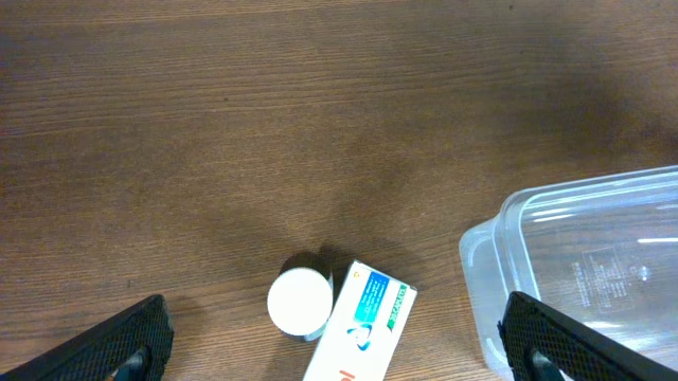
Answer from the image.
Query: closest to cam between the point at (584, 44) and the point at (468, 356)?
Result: The point at (468, 356)
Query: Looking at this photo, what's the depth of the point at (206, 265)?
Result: 26.6 centimeters
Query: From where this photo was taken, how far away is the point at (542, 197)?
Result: 18.5 centimeters
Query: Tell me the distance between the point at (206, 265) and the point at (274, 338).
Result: 7.7 centimeters
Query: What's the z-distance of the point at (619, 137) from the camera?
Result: 31.5 centimeters
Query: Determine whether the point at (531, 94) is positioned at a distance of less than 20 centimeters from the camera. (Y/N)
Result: N
